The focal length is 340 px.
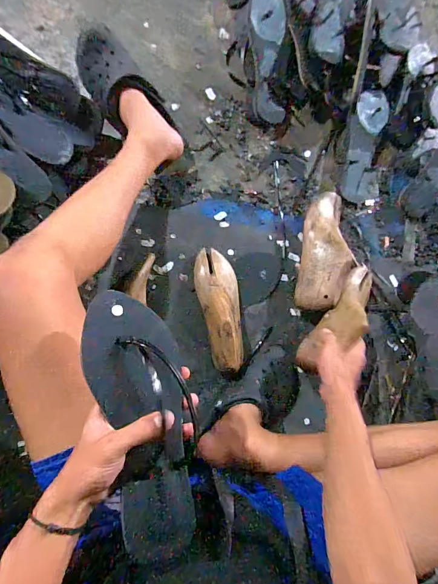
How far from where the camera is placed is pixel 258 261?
0.683 metres

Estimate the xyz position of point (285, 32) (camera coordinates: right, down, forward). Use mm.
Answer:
(127, -496, 674)

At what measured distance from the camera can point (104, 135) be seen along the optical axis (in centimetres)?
64.6

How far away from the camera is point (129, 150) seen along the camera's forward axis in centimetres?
57.5

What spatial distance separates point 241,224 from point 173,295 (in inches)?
8.06

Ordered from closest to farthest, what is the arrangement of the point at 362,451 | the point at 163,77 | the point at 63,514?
1. the point at 63,514
2. the point at 362,451
3. the point at 163,77

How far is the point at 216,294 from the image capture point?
2.052 feet

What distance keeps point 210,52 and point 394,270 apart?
1.955 feet

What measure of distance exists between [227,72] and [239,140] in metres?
0.143

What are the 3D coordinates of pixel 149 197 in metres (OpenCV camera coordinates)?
(-0.135, -0.183, 0.677)

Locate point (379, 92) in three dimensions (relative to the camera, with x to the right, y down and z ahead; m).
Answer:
(0.337, -0.418, 0.735)

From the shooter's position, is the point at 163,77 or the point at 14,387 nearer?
the point at 14,387

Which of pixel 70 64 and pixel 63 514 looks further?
pixel 70 64

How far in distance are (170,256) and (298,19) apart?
510 millimetres

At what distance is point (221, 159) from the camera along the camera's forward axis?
72.2 centimetres

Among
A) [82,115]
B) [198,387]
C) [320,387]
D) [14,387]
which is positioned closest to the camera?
[14,387]

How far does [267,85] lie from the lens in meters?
0.712

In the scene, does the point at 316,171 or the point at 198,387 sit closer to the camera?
the point at 198,387

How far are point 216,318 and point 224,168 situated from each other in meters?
0.321

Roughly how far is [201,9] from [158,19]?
0.095 meters

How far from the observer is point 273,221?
706 millimetres

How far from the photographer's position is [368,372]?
0.700 m

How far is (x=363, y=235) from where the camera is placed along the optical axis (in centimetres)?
72.8
